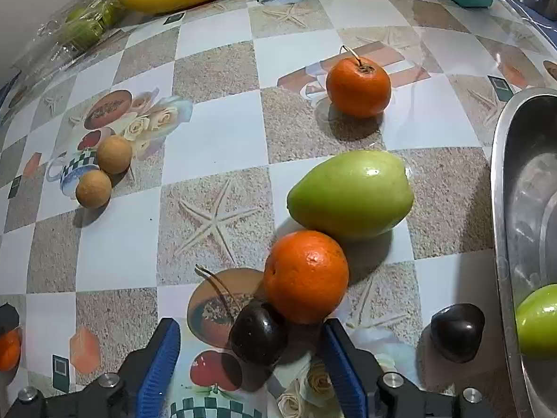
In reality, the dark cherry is 2.4cm wide.
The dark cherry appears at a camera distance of 11.3cm.
